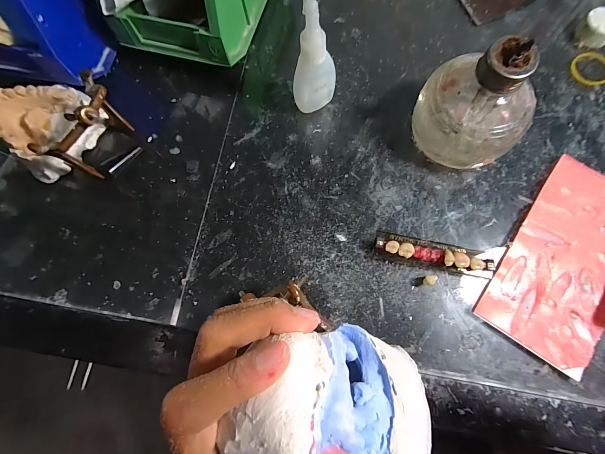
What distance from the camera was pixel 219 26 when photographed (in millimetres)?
223

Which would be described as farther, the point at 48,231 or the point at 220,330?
the point at 48,231

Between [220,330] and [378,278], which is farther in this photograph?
[378,278]

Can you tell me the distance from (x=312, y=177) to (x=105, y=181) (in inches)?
6.50

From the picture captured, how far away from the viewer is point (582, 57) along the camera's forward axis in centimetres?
24.9

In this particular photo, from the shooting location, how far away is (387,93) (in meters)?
0.25

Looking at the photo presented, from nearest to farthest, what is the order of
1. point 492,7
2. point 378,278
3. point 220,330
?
point 220,330, point 378,278, point 492,7

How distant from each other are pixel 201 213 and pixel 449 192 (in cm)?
19.4

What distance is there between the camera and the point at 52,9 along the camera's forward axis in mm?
225

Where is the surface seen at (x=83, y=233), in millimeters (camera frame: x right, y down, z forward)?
(-168, 5, 236)

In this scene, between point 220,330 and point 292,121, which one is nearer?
point 220,330

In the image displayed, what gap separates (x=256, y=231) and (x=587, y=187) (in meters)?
0.25

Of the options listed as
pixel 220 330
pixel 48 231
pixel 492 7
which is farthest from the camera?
pixel 492 7

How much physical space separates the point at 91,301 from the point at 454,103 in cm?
29.0

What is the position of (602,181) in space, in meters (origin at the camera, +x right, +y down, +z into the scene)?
(0.230, -0.035, 0.217)

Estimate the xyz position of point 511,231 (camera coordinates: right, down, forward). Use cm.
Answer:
(15.6, 0.3, 21.3)

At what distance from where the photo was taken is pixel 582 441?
177 mm

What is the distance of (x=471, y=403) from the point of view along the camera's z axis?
18.8cm

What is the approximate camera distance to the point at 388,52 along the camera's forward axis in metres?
0.26

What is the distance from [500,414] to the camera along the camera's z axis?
18.5 centimetres

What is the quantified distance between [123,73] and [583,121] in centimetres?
39.4

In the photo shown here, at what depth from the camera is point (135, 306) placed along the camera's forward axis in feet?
0.72

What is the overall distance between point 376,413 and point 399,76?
25.5cm
